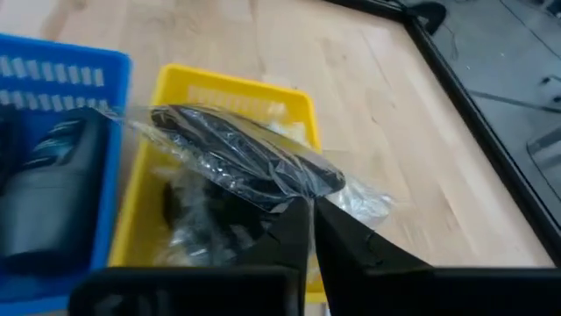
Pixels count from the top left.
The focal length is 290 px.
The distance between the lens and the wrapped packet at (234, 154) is 133 millimetres.
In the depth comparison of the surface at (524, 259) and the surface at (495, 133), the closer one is the surface at (524, 259).
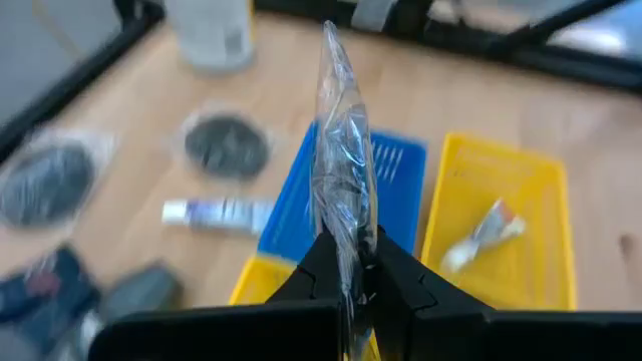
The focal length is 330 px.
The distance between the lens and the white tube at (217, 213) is 299 millimetres.
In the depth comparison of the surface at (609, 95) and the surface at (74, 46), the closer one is the surface at (609, 95).
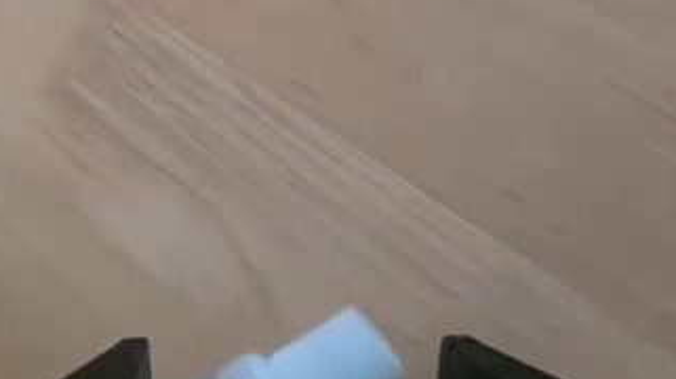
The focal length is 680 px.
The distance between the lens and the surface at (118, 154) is 145 millimetres.
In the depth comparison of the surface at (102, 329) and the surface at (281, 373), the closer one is the surface at (281, 373).
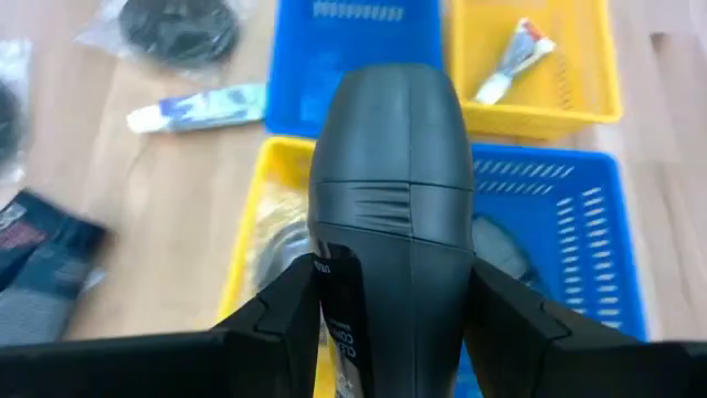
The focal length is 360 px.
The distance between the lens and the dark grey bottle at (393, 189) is 81 millimetres.
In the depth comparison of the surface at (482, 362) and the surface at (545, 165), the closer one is the surface at (482, 362).
